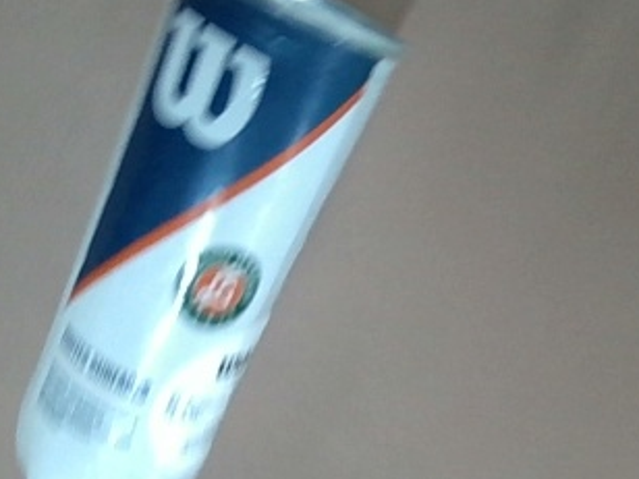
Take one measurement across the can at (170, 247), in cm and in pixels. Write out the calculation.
Physical size: about 6.6 cm
Opposite edges: (95, 212), (276, 296)
Apparent size = sqrt((276 - 95)^2 + (296 - 212)^2) = 200 px
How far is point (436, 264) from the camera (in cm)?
33.6
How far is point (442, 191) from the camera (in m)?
0.324
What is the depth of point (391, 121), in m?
0.311
